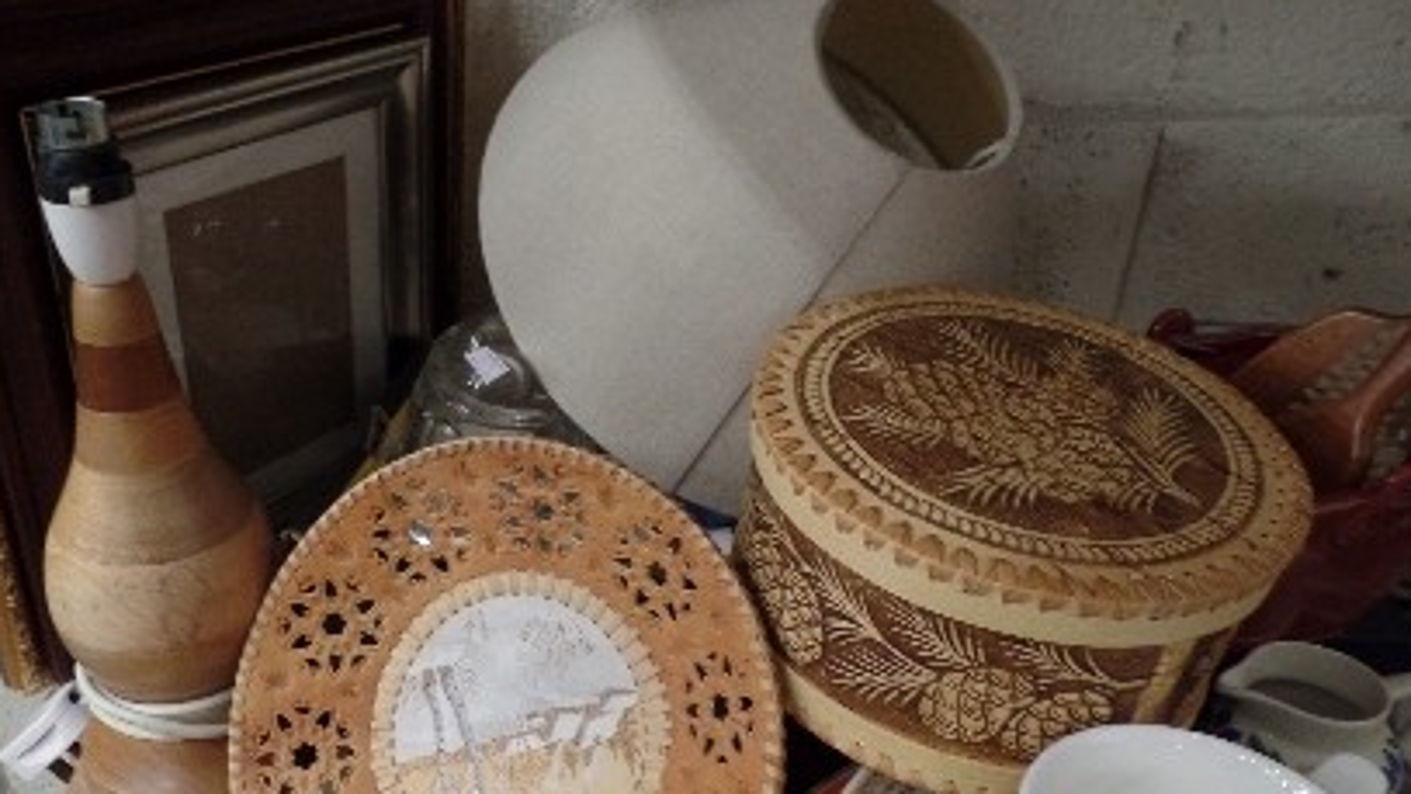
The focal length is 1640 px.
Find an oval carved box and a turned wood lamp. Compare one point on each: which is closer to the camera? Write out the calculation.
Oval carved box: pixel (1000, 532), depth ≈ 63.1 cm
Turned wood lamp: pixel (140, 507), depth ≈ 69.7 cm
Compare the depths: 63.1 < 69.7
Closer: oval carved box
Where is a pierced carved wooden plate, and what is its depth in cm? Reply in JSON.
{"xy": [514, 722], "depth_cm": 71.2}
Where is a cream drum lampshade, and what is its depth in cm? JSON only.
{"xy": [736, 199], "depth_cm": 70.4}
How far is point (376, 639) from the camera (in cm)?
73.2
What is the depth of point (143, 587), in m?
0.702
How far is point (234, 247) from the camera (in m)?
0.818
